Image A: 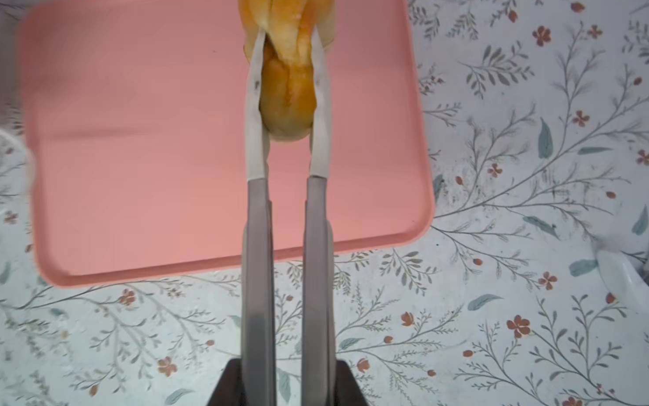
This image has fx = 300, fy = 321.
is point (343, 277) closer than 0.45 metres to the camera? yes
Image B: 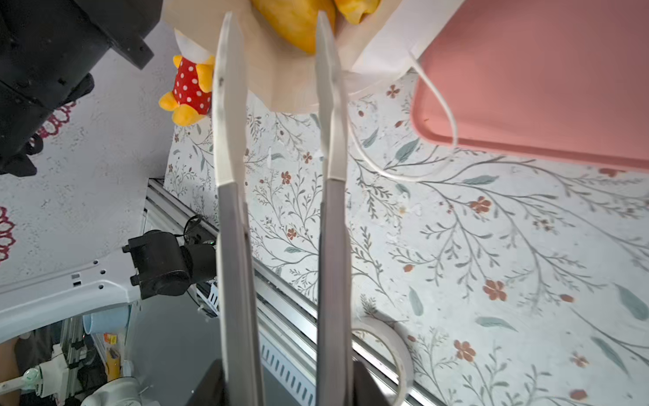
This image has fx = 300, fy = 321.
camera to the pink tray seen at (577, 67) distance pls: approximately 0.261 metres
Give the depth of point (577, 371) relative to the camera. approximately 0.258 metres
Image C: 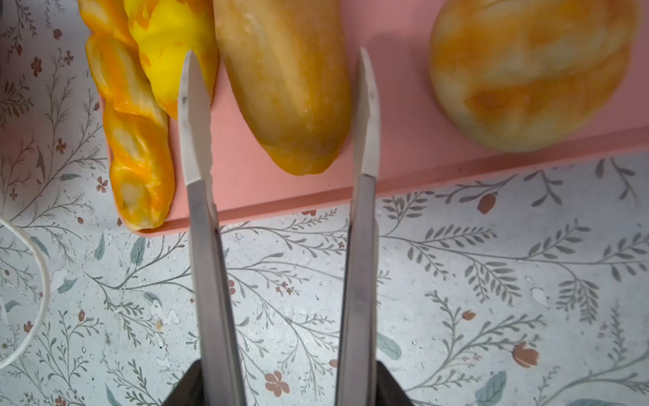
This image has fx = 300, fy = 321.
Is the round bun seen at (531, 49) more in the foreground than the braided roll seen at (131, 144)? yes
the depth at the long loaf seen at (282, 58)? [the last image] approximately 0.141 metres
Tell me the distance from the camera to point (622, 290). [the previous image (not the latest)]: approximately 0.247 metres
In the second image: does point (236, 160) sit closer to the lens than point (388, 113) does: yes
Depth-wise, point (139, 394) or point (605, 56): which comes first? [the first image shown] point (139, 394)
